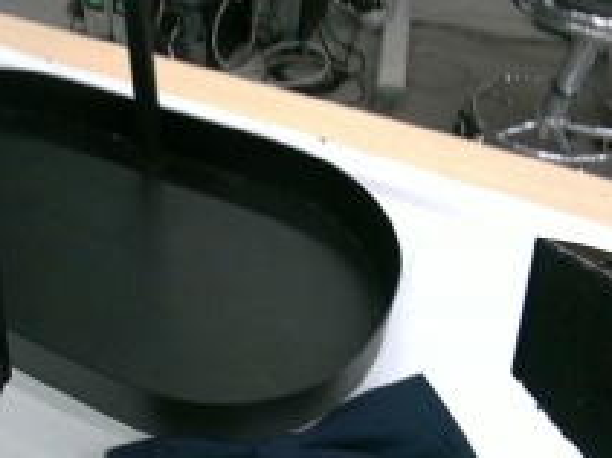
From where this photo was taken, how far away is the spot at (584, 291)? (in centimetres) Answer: 9.3 cm
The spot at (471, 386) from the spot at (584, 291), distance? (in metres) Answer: 0.181 m
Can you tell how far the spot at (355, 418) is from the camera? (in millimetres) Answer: 215 mm
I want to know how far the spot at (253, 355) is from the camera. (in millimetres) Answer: 258 mm
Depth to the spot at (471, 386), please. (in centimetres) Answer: 26.3 cm
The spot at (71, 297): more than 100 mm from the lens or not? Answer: yes
